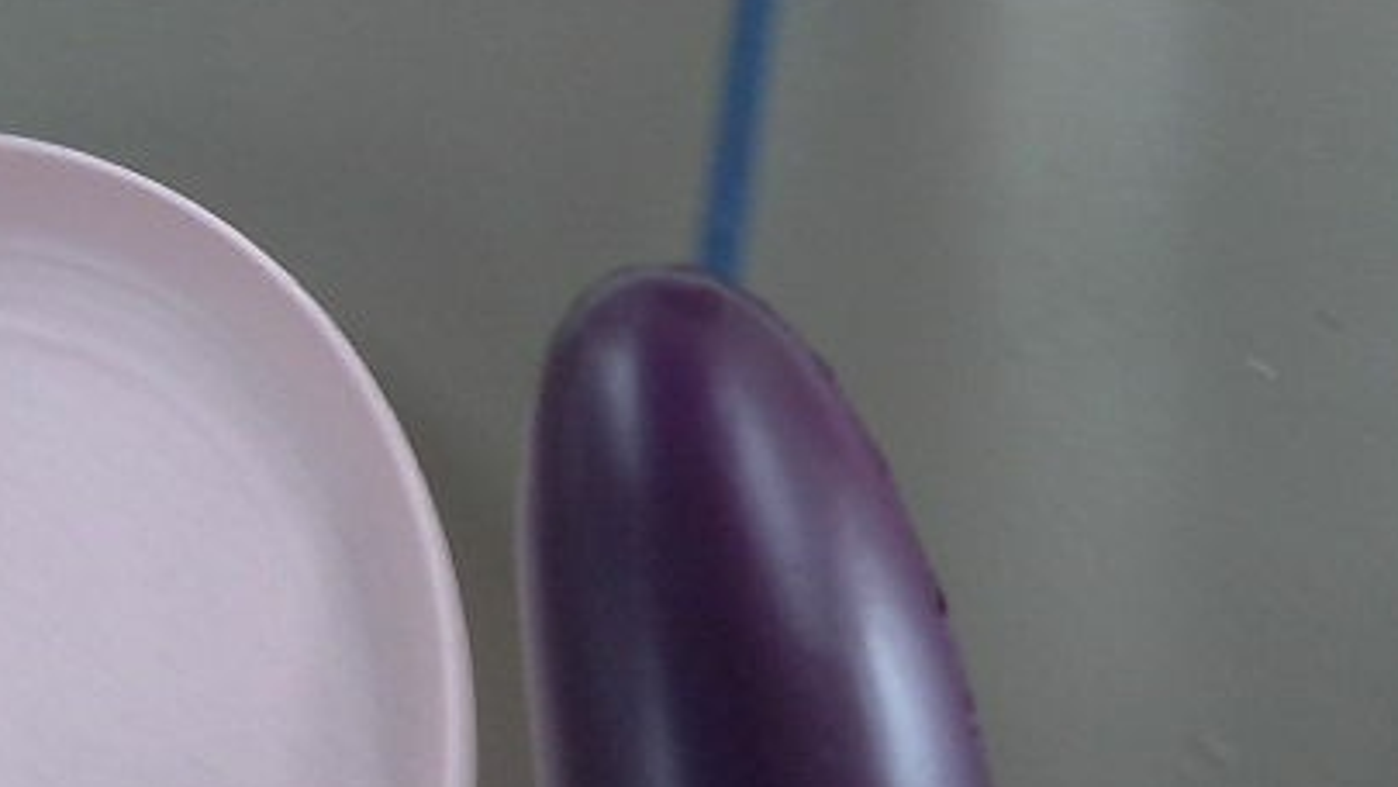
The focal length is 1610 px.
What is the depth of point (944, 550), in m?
0.30
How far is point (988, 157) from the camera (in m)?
0.34
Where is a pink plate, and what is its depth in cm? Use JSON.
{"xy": [25, 702], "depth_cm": 29.9}
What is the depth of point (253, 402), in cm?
31.6
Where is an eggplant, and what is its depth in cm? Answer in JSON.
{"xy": [761, 771], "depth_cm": 12.5}
